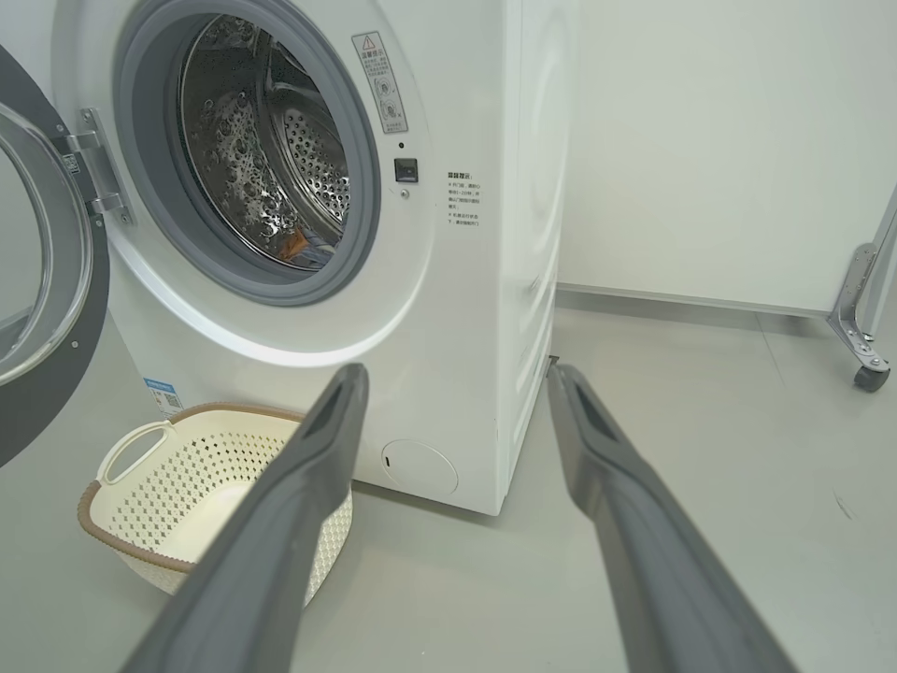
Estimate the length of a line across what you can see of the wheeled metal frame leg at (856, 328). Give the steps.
Actual span ~ 23.0 cm
Endpoints: (850, 264), (863, 389)
Span in the image = sqrt((863 - 850)**2 + (389 - 264)**2) = 126 px
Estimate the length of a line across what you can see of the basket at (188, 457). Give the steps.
Actual span ~ 21.9 cm
Endpoints: (118, 553), (229, 404)
Span in the image = sqrt((229 - 118)**2 + (553 - 404)**2) = 186 px
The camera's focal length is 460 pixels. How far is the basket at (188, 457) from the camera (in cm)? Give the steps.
Depth = focal length * actual span / span in the image = 460 * 21.9 / 186 = 54.2 cm
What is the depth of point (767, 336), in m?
0.937
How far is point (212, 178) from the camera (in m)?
0.586
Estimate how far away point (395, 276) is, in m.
0.450
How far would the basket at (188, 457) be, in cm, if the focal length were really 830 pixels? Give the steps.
Depth = focal length * actual span / span in the image = 830 * 21.9 / 186 = 97.7 cm
